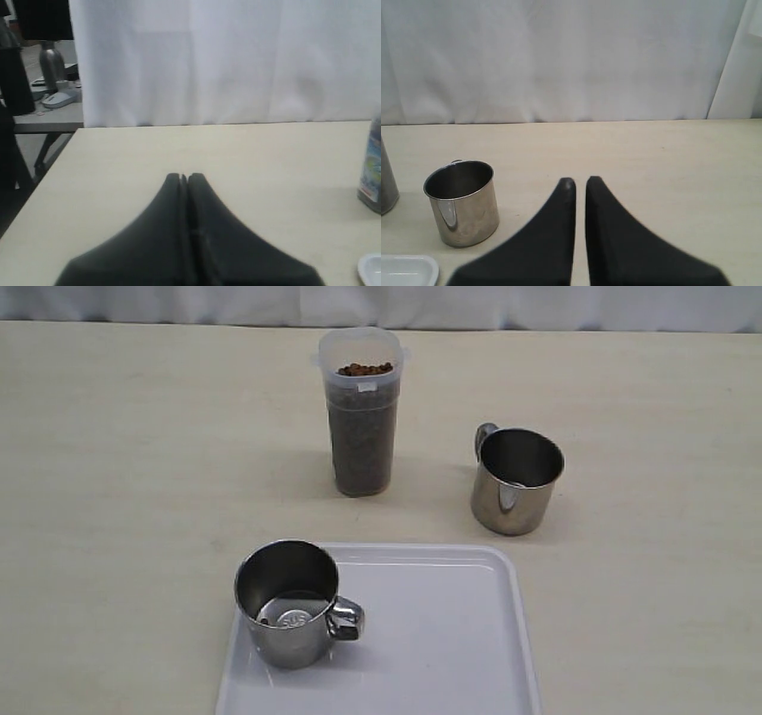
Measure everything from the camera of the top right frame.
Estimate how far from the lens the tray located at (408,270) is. Around 34.4 cm.
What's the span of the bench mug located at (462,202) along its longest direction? Around 11.4 cm.
